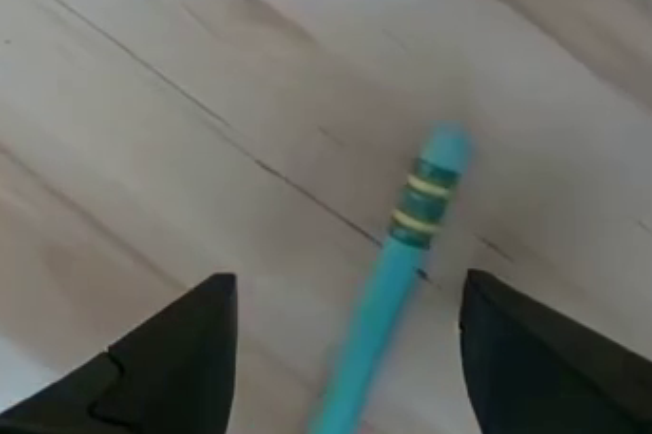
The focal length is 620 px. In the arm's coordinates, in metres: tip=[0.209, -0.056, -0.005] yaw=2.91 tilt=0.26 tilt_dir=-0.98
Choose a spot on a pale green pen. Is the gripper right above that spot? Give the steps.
Pale green pen: pixel (390, 278)
Going straight down, the gripper lands at: (350, 297)
Error right in the picture ≈ 0.007 m
Error up in the picture ≈ 0.005 m
Picture right, in the arm's axes = (cos(yaw), sin(yaw)) = (cos(2.91), sin(2.91)) = (-0.973, 0.230)
Picture up, in the arm's axes = (-sin(yaw), cos(yaw)) = (-0.230, -0.973)
Move = error right * picture right + error up * picture up = 0.007 * (-0.973, 0.230) + 0.005 * (-0.230, -0.973) = (-0.008, -0.003) m
Goal = tip + move = (0.209, -0.056) + (-0.008, -0.003) = (0.201, -0.059) m
Length of the move = sqrt((-0.008)^2 + (-0.003)^2) = 0.009 m
Lined up (within 0.02 m)? 0.009 < 0.02, so yes
